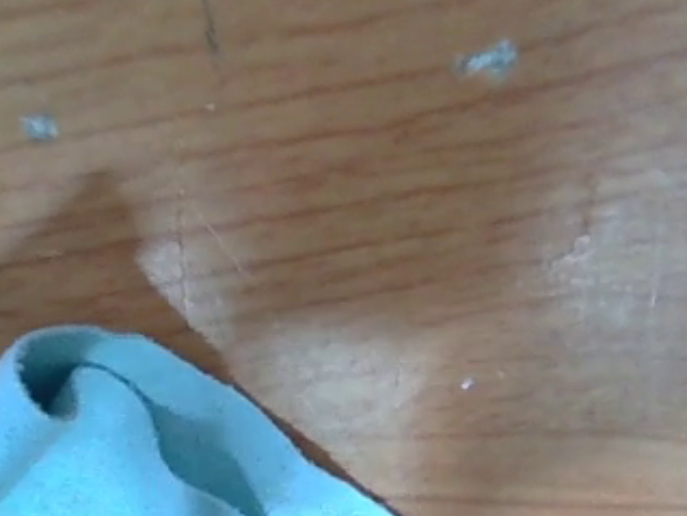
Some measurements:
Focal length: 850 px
Question: the depth at point (465, 311)?
Answer: ~8.9 cm.

Question: Quick one: depth of point (351, 128)?
Answer: ~8.0 cm.

Question: Distance of point (212, 238) from the lens?
Answer: ~8.5 cm.

